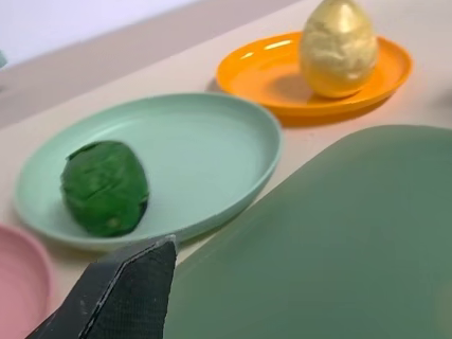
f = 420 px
Q1. What are the coordinates, in mm, of the bumpy dark green ball in a camera-centered frame with axes x right, y down, z forward?
A1. (-106, -13, 252)

Q2. What are the coordinates, in mm, of the pale yellow pear in a camera-centered frame with axes x right, y down, z forward?
A2. (48, -143, 352)

